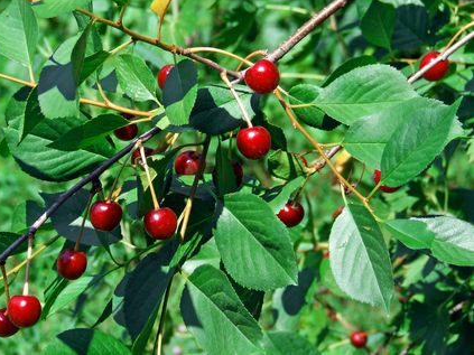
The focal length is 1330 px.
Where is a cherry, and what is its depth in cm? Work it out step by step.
Position in the image: (253, 142)
Opposite edges: (237, 140), (270, 142)
Size in pixels = √((270 - 237)² + (142 - 140)²) = 33 px
Physical size ≈ 2.0 cm
Distance from the camera = focal length × physical size / size in pixels = 1330 × 2.0 / 33 = 80.6 cm
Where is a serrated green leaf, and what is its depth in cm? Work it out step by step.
Position in the image: (361, 258)
Opposite edges: (345, 207), (375, 305)
Size in pixels = √((375 - 345)² + (305 - 207)²) = 102 px
Physical size ≈ 6.1 cm
Distance from the camera = focal length × physical size / size in pixels = 1330 × 6.1 / 102 = 79.5 cm
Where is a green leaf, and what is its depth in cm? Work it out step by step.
Position in the image: (384, 127)
Opposite edges: (346, 149), (440, 102)
Size in pixels = √((440 - 346)² + (149 - 102)²) = 105 px
Physical size ≈ 6.5 cm
Distance from the camera = focal length × physical size / size in pixels = 1330 × 6.5 / 105 = 82.3 cm
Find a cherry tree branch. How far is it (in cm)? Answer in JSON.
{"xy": [61, 203], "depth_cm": 82.0}
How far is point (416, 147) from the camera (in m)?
0.789
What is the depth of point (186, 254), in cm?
83.8
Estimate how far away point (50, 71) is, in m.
0.774
